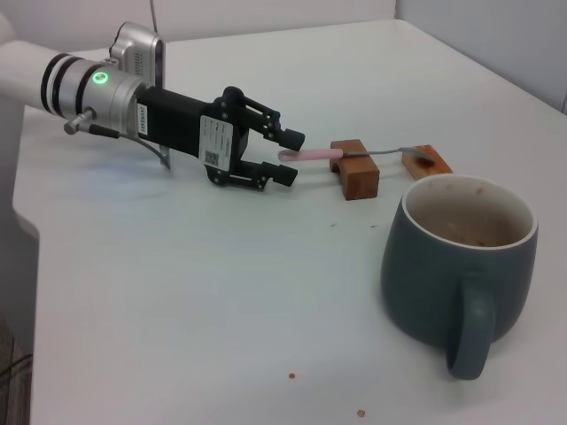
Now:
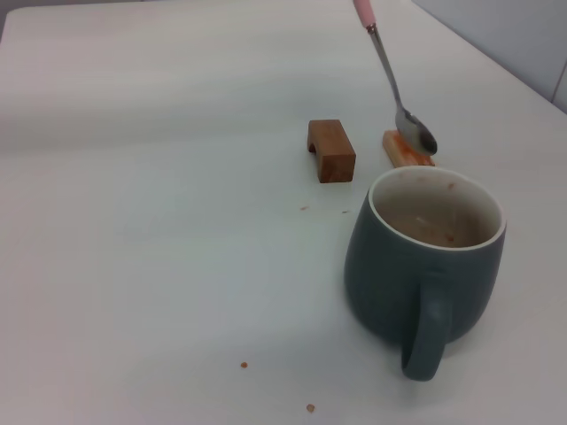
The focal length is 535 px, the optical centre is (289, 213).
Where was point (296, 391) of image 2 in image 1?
[346, 398]
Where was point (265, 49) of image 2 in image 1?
[279, 79]
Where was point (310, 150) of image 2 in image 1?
[333, 170]
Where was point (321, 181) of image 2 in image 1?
[347, 198]
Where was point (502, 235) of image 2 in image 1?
[535, 233]
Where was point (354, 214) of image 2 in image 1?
[385, 227]
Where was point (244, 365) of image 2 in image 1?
[292, 376]
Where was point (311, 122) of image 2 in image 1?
[332, 143]
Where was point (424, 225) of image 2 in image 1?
[455, 231]
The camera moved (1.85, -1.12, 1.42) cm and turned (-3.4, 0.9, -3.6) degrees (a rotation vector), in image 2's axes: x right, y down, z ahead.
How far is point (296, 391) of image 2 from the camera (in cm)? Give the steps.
Match in image 1: (346, 398)
Lens distortion: small
Corrected for the turn = (346, 398) rotated by (3.4, -0.9, 3.6) degrees = (326, 366)
Disparity in x = 326 - 296 = 30 px
Pixels from centre = 326 - 289 = 37 px
Depth = (focal length · move right - pixels from centre · move ahead) / disparity = (535 · 1.85 - 37 · 1.42) / 30 = (989.75 - 52.54) / 30 = 937.21 / 30 = 31.2 cm
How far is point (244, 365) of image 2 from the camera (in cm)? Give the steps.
Match in image 1: (292, 376)
Lens distortion: small
Corrected for the turn = (292, 376) rotated by (3.4, -0.9, 3.6) degrees = (275, 342)
Disparity in x = 275 - 244 = 31 px
Pixels from centre = 275 - 289 = -14 px
Depth = (focal length · move right - pixels from centre · move ahead) / disparity = (535 · 1.85 - (-14) · 1.42) / 31 = (989.75 - (-19.88)) / 31 = 1009.63 / 31 = 32.6 cm
